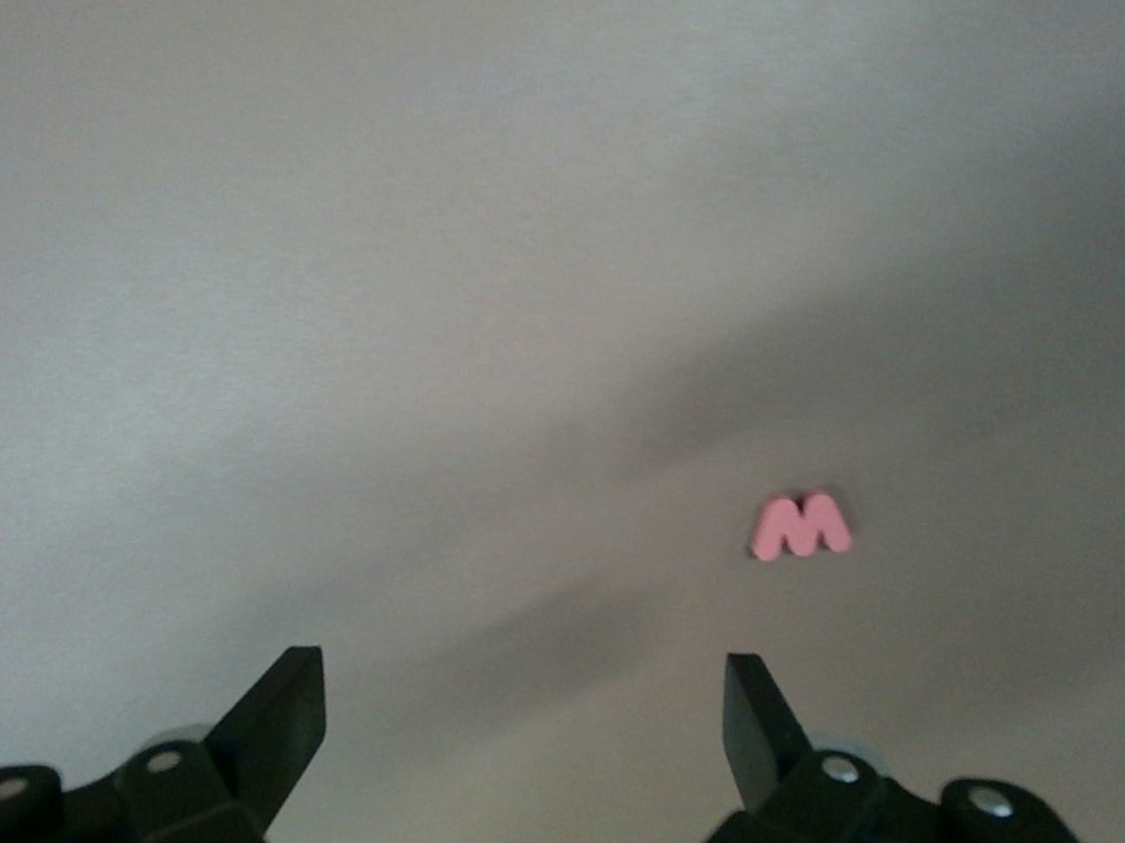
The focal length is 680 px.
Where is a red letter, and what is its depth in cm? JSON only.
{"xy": [783, 525], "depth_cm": 25.5}
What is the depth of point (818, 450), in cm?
25.5
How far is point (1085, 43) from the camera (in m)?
0.222
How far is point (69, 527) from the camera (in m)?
0.265
